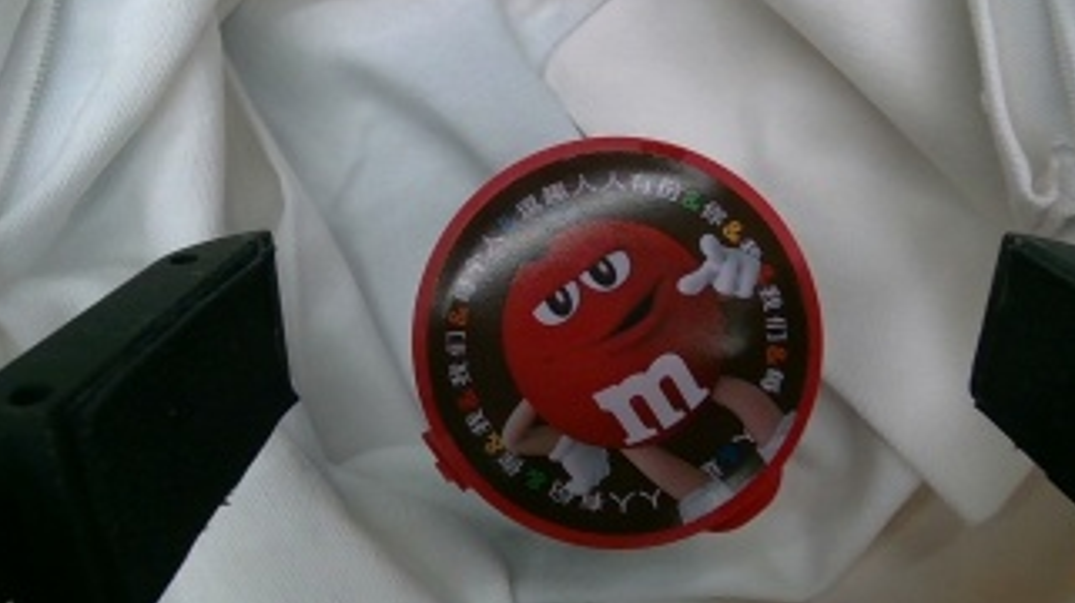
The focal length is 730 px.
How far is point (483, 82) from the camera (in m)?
0.193
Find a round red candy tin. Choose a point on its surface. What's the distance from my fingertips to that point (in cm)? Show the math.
Where the fingertips would meet: pixel (647, 271), depth: about 11.2 cm
Round red candy tin: pixel (621, 340), depth: about 11.1 cm
Ahead = object depth - fingertip depth = 11.1 - 11.2 = -0.1 cm
Right of the fingertips: about -0.4 cm
Down from the fingertips: about 1.0 cm
Total distance = sqrt(ahead^2 + right^2 + down^2) = sqrt((-0.1)^2 + (-0.4)^2 + 1.0^2) = 1.1 cm
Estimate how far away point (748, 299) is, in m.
0.112
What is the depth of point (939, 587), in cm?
16.9
